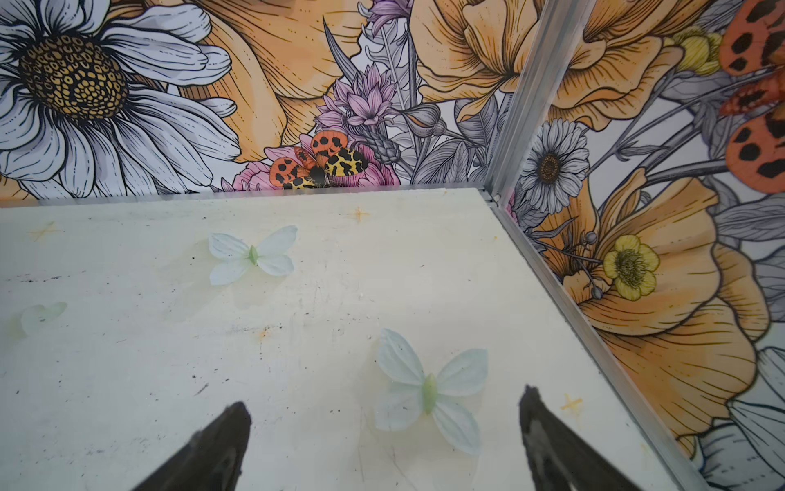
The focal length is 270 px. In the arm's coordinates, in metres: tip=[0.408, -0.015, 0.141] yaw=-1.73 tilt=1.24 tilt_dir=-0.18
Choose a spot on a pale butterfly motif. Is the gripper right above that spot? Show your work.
Pale butterfly motif: pixel (418, 394)
Spot straight below the gripper: (372, 480)
Offset right in the image ≈ 0.037 m
Offset up in the image ≈ 0.054 m
Image right, in the arm's axes = (cos(yaw), sin(yaw)) = (cos(-1.73), sin(-1.73)) = (-0.159, -0.987)
Image up, in the arm's axes = (-sin(yaw), cos(yaw)) = (0.987, -0.159)
Move = offset right × image right + offset up × image up = 0.037 × (-0.159, -0.987) + 0.054 × (0.987, -0.159) = (0.047, -0.045) m
Target = tip + move = (0.408, -0.015) + (0.047, -0.045) = (0.455, -0.060) m
Distance to move = √(0.047² + (-0.045)²) = 0.065 m
Lined up (within 0.02 m)? 0.065 ≥ 0.02, so no
